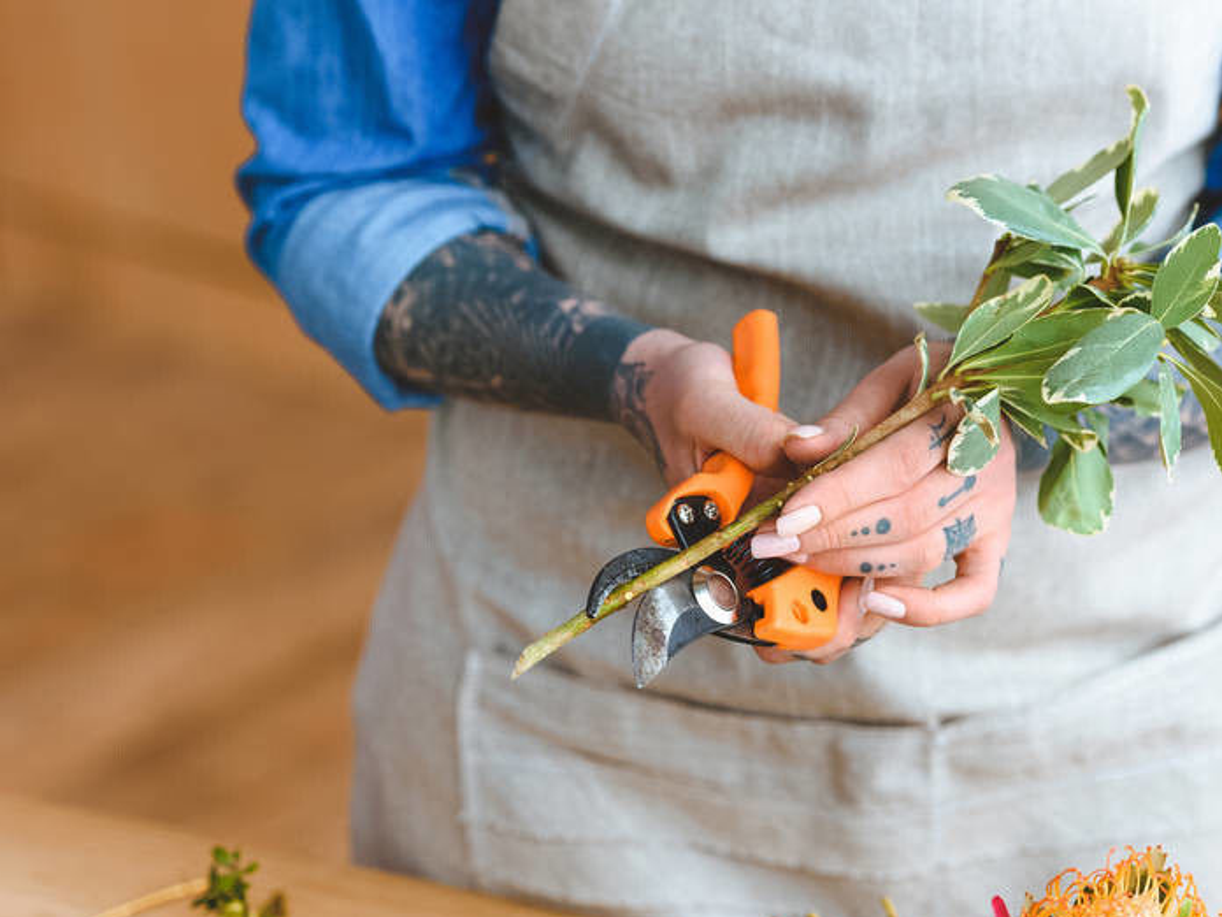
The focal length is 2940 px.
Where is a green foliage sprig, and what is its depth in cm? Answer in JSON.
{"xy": [1066, 353], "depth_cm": 112.0}
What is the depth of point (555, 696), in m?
1.531
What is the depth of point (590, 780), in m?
1.544
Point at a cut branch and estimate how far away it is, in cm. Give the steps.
Location: (726, 531)
Endpoints: (511, 673), (952, 383)
Size in the image = sqrt((952 - 511)^2 + (673 - 383)^2) = 528 px
Actual size ≈ 21.3 cm
Distance from the camera = focal length * actual size / size in the image = 2940 * 21.3 / 528 = 118.6 cm
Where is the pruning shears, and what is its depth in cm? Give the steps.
Location: (734, 568)
Endpoints: (646, 684), (766, 310)
Size in the image = sqrt((766 - 646)^2 + (684 - 310)^2) = 393 px
Actual size ≈ 16.1 cm
Distance from the camera = focal length * actual size / size in the image = 2940 * 16.1 / 393 = 120.4 cm
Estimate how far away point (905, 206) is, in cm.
141.2
